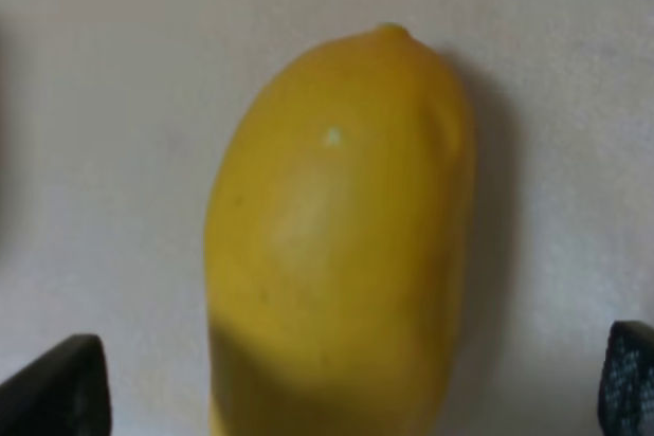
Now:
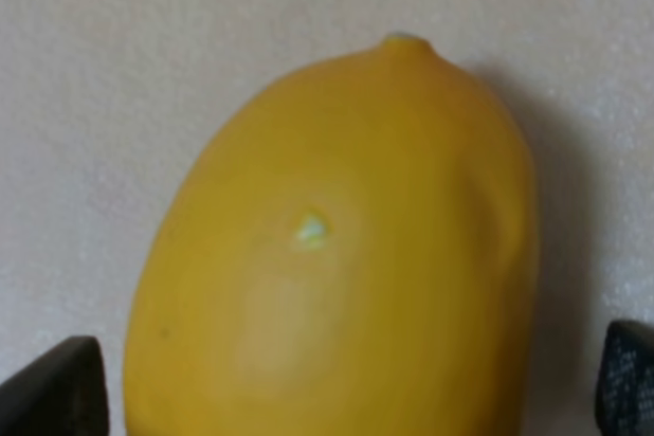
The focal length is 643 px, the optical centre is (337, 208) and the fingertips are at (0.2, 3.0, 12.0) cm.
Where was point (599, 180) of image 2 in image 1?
[521, 129]
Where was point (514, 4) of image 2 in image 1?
[463, 8]
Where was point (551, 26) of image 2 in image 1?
[488, 24]
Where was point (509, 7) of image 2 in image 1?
[460, 10]
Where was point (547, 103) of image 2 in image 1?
[486, 76]
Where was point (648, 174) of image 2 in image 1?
[553, 125]
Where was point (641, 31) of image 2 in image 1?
[548, 27]
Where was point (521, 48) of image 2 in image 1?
[468, 38]
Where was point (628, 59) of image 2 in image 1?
[539, 47]
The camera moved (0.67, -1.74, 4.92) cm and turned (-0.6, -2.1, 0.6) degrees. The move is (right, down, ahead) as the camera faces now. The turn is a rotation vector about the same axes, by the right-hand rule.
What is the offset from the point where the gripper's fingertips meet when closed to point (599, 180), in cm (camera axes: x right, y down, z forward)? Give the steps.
In image 1: (521, 129)
Lens distortion: small
Without the rotation = (521, 129) rotated by (0.6, 2.1, -0.6) degrees = (546, 119)
Parallax in y = 119 - 180 = -61 px
Pixels from centre = 119 - 208 = -89 px
Depth = (focal length * move down - pixels from centre * move ahead) / parallax = (643 * (-1.74) - (-89) * 4.92) / (-61) = (-1118.82 - (-437.88)) / (-61) = -680.94 / (-61) = 11.2 cm
Right of the camera = (x - centre x) * depth / focal length = (599 - 337) * 11.2 / 643 = 4.6 cm
Down from the camera = (y - centre y) * depth / focal length = (180 - 208) * 11.2 / 643 = -0.5 cm
Offset = (right, down, depth) - fingertips = (4.6, -0.5, 11.2) - (0.2, 3.0, 12.0) = (4.4, -3.5, -0.8) cm
Between the fingers? no
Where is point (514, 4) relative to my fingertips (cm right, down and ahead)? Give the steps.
In image 1: (463, 8)
Lens distortion: small
Without the rotation = (463, 8) rotated by (0.6, 2.1, -0.6) degrees = (486, -2)
Parallax in x = 486 - 514 = -28 px
Pixels from centre = 486 - 337 = 149 px
Depth = (focal length * move right - pixels from centre * move ahead) / parallax = (643 * 0.67 - 149 * 4.92) / (-28) = (430.81 - 733.08) / (-28) = -302.27 / (-28) = 10.8 cm
Right of the camera = (x - centre x) * depth / focal length = (514 - 337) * 10.8 / 643 = 3.0 cm
Down from the camera = (y - centre y) * depth / focal length = (4 - 208) * 10.8 / 643 = -3.4 cm
Offset = (right, down, depth) - fingertips = (3.0, -3.4, 10.8) - (0.2, 3.0, 12.0) = (2.8, -6.4, -1.2) cm
Between the fingers? no
